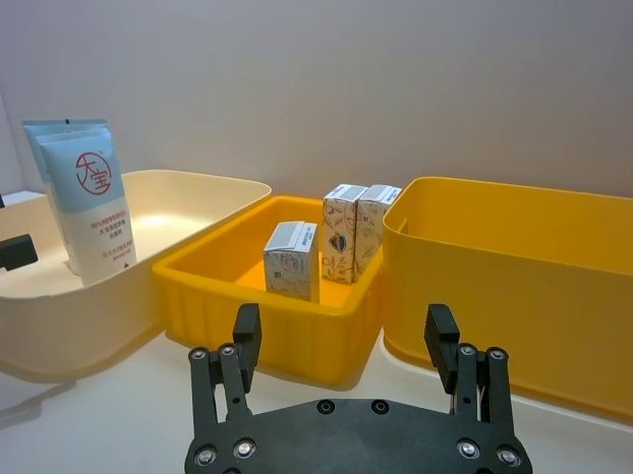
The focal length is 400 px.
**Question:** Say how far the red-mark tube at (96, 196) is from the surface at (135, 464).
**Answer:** around 22.2 cm

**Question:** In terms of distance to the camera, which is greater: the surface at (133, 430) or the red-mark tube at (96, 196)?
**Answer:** the red-mark tube at (96, 196)

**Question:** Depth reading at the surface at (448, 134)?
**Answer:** around 45.0 cm

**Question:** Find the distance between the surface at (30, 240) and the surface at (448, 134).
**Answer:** around 40.2 cm

